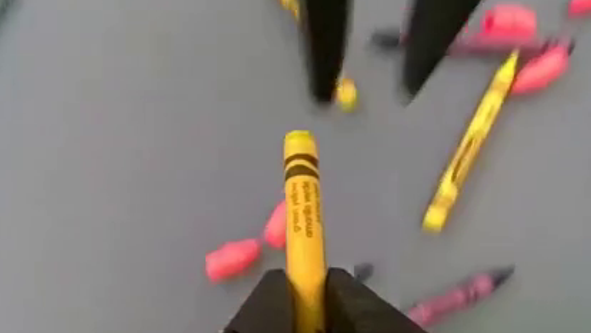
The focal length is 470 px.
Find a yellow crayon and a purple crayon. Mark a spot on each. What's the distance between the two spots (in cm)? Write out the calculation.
Yellow crayon: at (454, 176), depth ≈ 20.9 cm
Purple crayon: at (431, 309), depth ≈ 19.9 cm
Offset across the image ≈ 6.0 cm
Depth offset = 20.9 − 19.9 = 1.0 cm
Distance = √(offset across the image² + depth offset²) = √(6.0² + 1.0²) = 6.1 cm
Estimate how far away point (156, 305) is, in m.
0.216
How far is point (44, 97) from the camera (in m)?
0.239
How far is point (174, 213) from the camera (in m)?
0.222
